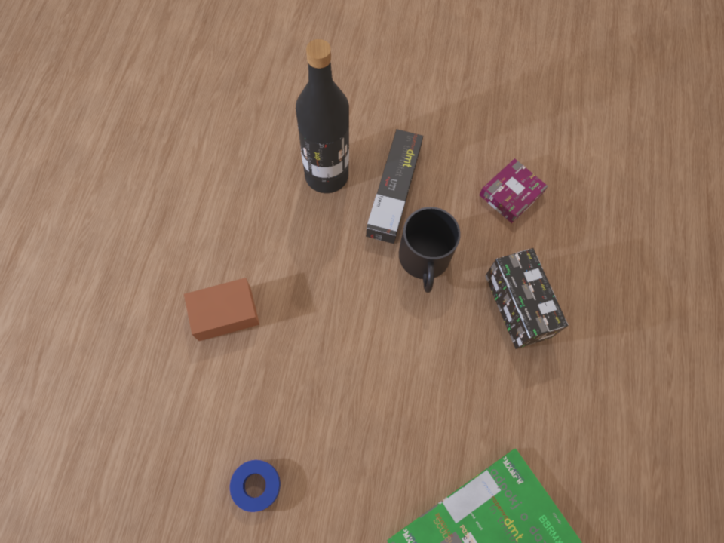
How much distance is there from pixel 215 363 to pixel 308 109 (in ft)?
1.306

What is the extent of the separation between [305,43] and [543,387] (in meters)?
0.746

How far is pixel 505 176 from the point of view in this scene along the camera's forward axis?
0.965 m

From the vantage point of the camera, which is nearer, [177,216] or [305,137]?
[305,137]

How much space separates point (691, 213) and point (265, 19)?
0.848 metres

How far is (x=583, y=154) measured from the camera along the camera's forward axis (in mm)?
1014

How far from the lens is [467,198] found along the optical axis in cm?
97.8

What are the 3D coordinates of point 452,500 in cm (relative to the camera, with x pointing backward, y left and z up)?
(-79.9, -12.6, -31.7)

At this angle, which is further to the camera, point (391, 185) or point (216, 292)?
point (391, 185)

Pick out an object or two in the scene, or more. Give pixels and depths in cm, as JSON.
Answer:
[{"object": "block", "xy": [221, 309], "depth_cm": 85.4}, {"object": "box", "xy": [394, 186], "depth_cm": 94.1}]

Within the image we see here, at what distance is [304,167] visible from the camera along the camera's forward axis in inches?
36.86

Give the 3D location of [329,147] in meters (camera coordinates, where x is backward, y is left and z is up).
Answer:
(-0.845, 0.048, 0.182)

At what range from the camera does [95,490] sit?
803 mm

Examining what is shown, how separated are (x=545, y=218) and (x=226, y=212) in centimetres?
53.4

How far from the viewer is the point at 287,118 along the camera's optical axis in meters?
1.026

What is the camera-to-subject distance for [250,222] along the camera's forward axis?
0.953 metres

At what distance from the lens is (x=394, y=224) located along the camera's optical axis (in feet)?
3.008

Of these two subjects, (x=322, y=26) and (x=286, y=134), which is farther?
(x=322, y=26)
